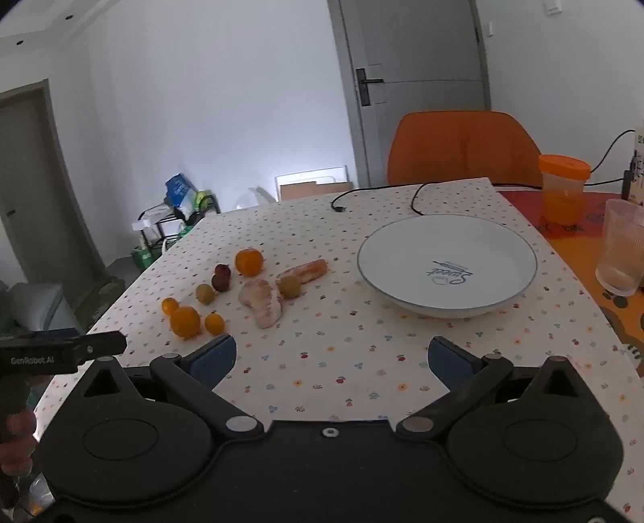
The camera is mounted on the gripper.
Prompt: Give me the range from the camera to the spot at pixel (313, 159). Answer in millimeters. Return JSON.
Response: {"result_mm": 1788}

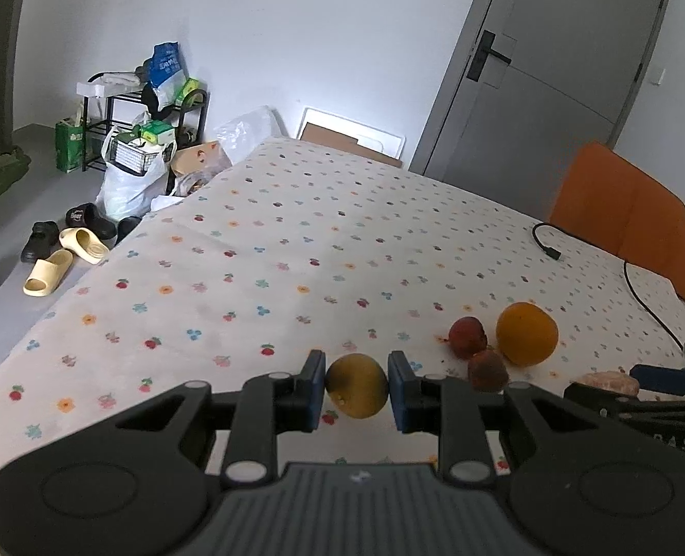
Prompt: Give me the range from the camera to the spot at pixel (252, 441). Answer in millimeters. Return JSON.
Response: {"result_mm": 71}

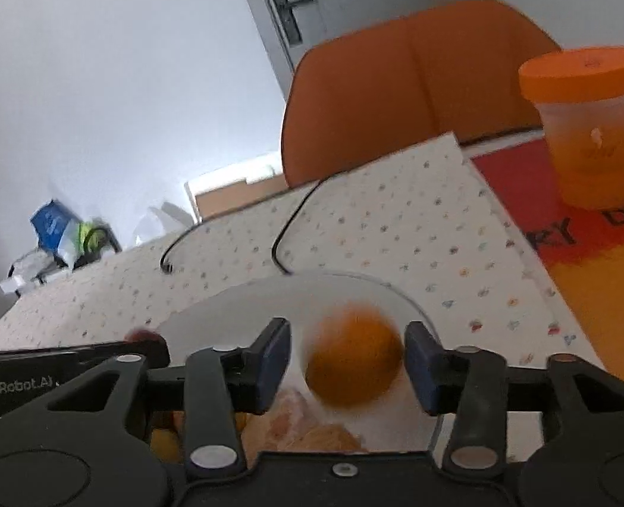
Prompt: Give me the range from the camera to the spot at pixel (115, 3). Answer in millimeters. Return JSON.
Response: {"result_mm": 1451}

